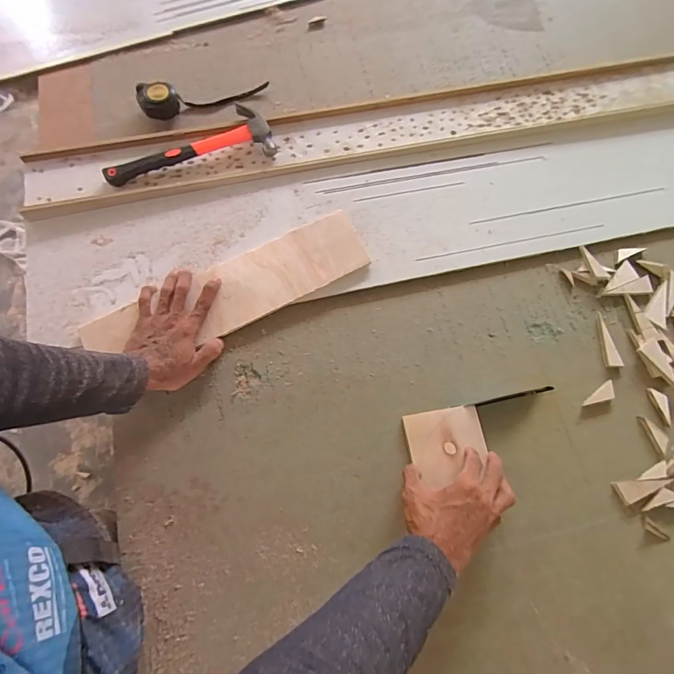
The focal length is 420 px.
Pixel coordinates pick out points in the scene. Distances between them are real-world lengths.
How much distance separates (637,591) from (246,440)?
1.698ft

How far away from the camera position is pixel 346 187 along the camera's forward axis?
2.187 ft

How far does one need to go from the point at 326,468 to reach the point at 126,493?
253 millimetres

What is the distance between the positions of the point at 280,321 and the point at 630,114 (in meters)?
0.680

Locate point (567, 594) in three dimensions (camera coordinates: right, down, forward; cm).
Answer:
(27.7, 30.9, 50.3)

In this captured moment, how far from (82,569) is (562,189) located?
0.808 m

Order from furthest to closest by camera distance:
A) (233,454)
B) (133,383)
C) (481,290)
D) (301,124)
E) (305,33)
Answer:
(305,33)
(301,124)
(481,290)
(233,454)
(133,383)

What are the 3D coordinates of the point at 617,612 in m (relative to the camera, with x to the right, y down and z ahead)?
(0.336, 0.330, 0.501)

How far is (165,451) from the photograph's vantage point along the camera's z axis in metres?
0.548

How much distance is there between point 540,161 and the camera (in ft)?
2.244

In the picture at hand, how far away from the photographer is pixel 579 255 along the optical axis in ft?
2.109

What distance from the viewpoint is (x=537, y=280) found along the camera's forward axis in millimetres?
634

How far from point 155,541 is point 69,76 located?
0.782 metres

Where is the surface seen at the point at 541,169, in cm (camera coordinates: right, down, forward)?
(33.2, -27.2, 68.0)

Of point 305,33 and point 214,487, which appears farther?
point 305,33

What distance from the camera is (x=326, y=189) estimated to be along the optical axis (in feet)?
2.178

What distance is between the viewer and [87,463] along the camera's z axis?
49.31 inches

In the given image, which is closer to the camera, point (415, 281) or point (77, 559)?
point (77, 559)

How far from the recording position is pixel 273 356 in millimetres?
594

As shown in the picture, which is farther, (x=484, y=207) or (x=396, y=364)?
(x=484, y=207)

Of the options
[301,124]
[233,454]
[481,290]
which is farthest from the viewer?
[301,124]

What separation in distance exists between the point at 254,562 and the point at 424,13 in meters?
0.962

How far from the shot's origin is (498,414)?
1.871ft
